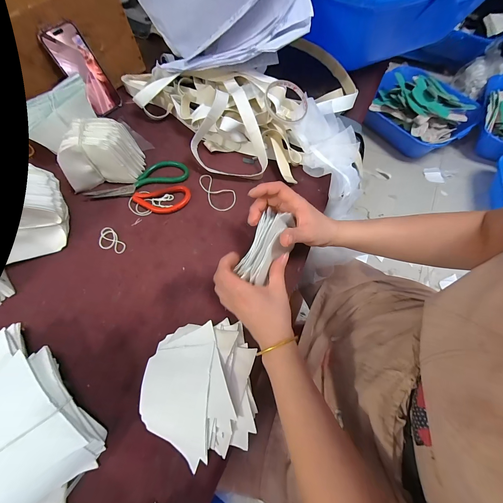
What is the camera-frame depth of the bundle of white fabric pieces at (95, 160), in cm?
42.9
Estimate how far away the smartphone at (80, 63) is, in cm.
48.2
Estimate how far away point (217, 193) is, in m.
0.448
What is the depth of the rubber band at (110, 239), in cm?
40.5
